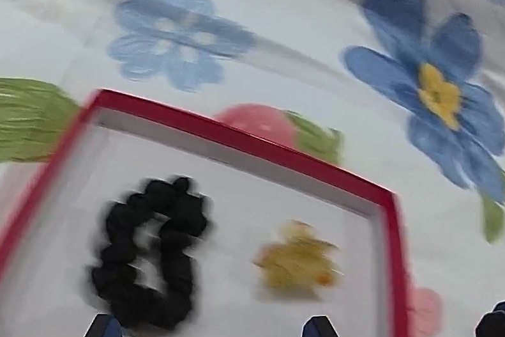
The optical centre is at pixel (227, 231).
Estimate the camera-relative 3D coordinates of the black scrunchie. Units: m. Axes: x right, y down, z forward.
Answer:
[-0.029, 0.015, 0.194]
